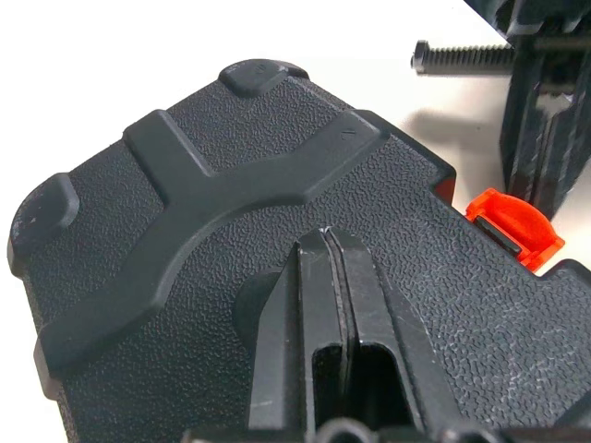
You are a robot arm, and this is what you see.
(1) what depth is point (268, 241) at
In mm, please.
Solution: 116 millimetres or so.
(2) Tell me how far into the scene point (496, 234) sits, measured from the camera. In mm, please.
Solution: Estimated at 109 millimetres.
(3) Which sits further from the lens, point (345, 227) or point (560, 387)?
Solution: It's point (345, 227).
(4) What's farther from the viewpoint: point (416, 138) or point (552, 73)?
Solution: Farther: point (416, 138)
